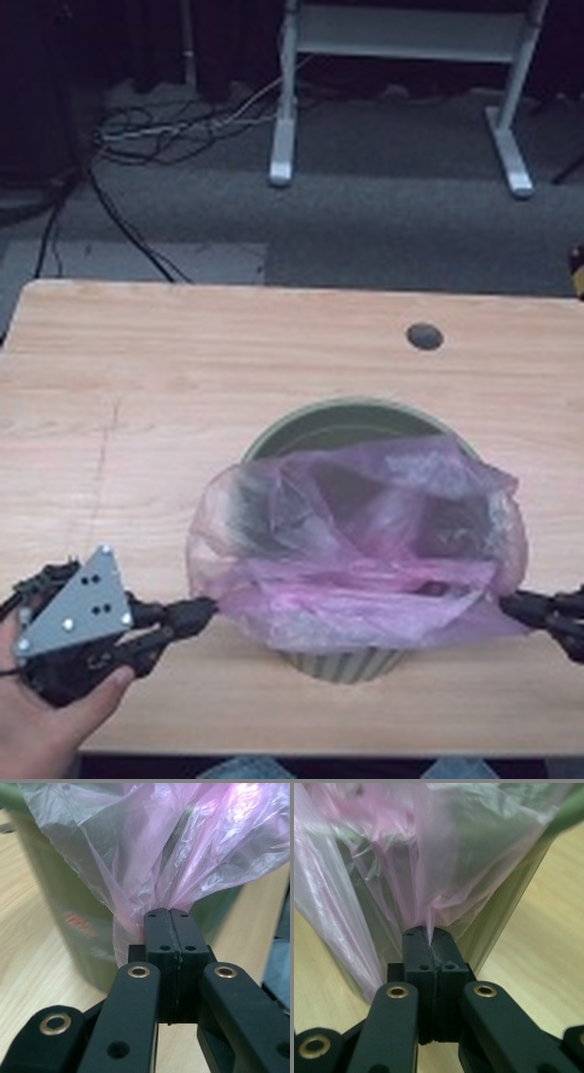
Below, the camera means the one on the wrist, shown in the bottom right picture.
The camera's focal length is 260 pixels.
What distance is the bag at [426, 919] from the camera at? Roughly is fine. Tell me briefly. 4 inches from the camera.
At what distance from the camera does pixel [579, 927] appear? Roughly is fine. Tell me briefly. Depth: 14 inches.
Work out how far pixel [547, 816] is from the camera's viewpoint. Roughly is fine. Tell me briefly. Roughly 4 inches from the viewpoint.
How far is pixel [526, 984] from me, looking through this camera? Roughly is fine. Tell me briefly. The depth is 11 inches.
what depth is pixel [455, 968] at
Roughly is fine. Tell me briefly. It's 3 inches away.
What's the length of the vector from the bag at [426, 919] to pixel [380, 873]? Roughly is fine. Tell me briefly. It comes to 1 inch.
Estimate how far from the lens pixel [554, 968] is. Roughly is fine. Tell me briefly. Maybe 12 inches.
